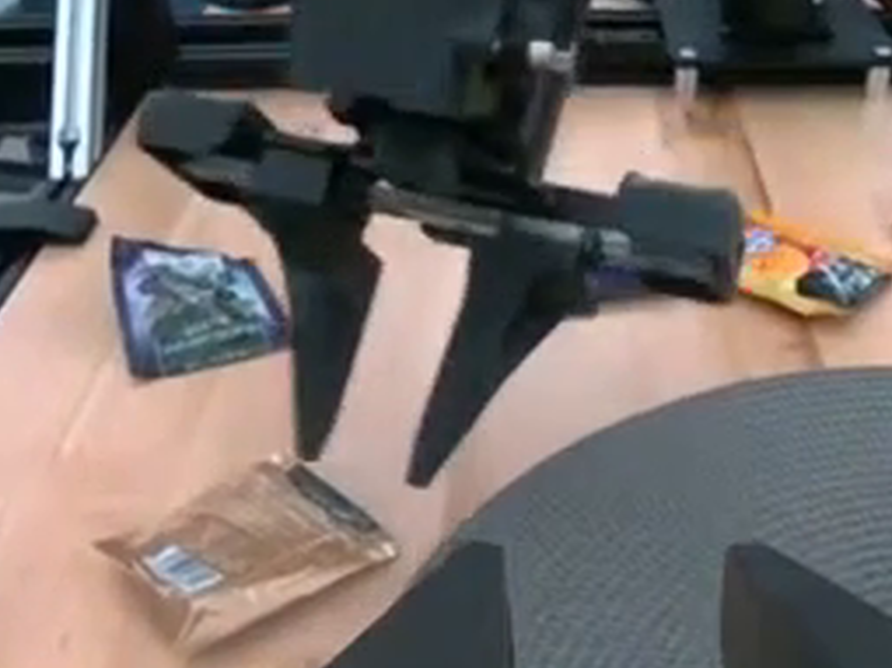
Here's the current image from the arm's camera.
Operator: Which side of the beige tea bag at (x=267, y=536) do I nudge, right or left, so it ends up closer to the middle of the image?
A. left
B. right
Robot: A. left
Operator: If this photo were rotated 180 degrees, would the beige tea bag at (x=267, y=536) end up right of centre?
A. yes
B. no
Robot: A. yes
